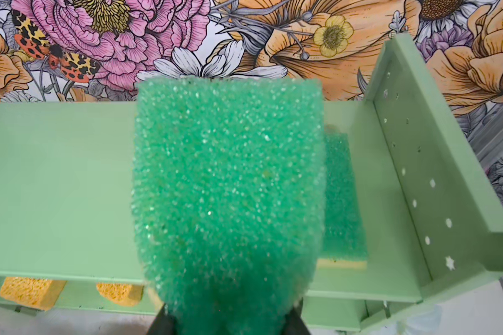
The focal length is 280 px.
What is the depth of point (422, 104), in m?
0.202
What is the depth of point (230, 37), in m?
0.470
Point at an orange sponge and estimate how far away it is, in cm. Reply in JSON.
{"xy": [124, 294], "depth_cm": 33.4}
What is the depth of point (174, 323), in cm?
8.1
